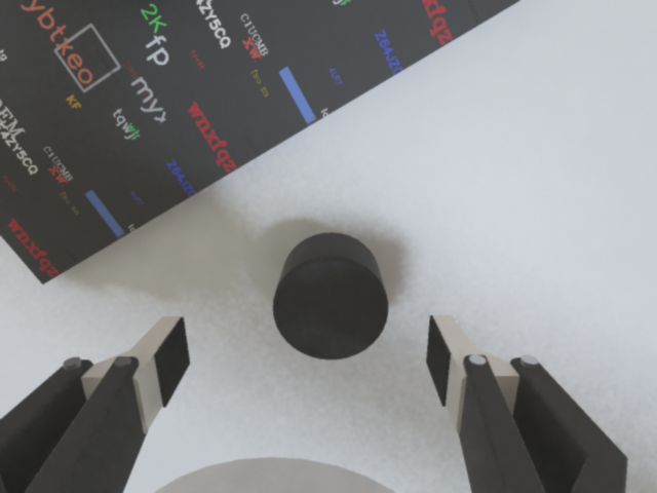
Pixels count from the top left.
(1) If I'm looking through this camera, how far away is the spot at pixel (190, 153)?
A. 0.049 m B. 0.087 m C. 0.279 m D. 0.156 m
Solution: D. 0.156 m
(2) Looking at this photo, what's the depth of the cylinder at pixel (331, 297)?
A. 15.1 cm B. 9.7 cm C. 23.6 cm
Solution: A. 15.1 cm
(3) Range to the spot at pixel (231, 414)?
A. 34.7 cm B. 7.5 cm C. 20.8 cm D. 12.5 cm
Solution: C. 20.8 cm
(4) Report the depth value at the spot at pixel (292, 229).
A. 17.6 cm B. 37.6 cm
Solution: A. 17.6 cm
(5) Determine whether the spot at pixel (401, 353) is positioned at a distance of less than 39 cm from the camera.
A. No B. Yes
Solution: B. Yes
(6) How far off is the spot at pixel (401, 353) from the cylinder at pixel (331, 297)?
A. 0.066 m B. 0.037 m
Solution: A. 0.066 m
